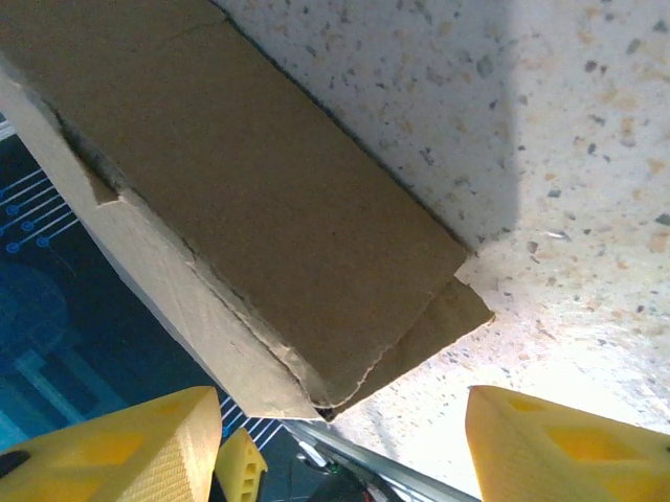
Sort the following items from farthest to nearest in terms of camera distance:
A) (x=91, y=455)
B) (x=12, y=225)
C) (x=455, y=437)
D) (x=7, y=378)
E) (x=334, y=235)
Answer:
(x=12, y=225)
(x=7, y=378)
(x=455, y=437)
(x=334, y=235)
(x=91, y=455)

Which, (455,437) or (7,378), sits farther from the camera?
(7,378)

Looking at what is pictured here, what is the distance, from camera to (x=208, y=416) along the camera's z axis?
88 mm

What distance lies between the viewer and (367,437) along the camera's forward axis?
13.41 inches

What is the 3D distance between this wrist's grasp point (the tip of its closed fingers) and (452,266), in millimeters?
42

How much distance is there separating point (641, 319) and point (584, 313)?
1.1 centimetres

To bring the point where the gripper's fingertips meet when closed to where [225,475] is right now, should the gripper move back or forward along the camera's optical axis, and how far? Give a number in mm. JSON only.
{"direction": "forward", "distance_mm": 239}

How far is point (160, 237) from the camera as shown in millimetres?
87

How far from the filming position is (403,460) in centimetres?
30.5

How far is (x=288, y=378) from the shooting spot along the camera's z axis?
0.299 feet

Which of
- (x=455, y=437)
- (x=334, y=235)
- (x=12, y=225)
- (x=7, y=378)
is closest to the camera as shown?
(x=334, y=235)

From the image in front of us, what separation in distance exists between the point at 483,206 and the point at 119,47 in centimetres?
9.2

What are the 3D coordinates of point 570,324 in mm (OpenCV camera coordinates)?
(56, 17, 97)

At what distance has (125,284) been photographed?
0.740m

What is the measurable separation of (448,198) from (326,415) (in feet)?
0.186

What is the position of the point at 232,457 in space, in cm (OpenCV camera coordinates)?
(-8.4, 16.5, 33.1)

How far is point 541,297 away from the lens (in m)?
0.098

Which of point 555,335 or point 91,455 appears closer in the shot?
point 91,455

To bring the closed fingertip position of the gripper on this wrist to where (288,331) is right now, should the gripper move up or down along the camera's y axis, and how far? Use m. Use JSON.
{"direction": "up", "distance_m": 0.020}

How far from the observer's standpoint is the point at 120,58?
9.4 centimetres

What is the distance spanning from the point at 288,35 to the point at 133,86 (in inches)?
1.50

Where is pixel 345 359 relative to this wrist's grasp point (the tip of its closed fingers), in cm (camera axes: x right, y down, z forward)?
(0.1, -1.4, -1.1)

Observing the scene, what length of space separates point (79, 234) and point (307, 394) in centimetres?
79.3

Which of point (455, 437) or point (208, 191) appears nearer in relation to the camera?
point (208, 191)

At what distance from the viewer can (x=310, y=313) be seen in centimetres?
8.4

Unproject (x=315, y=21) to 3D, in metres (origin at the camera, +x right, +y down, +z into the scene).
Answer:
(-0.005, -0.052, 0.090)
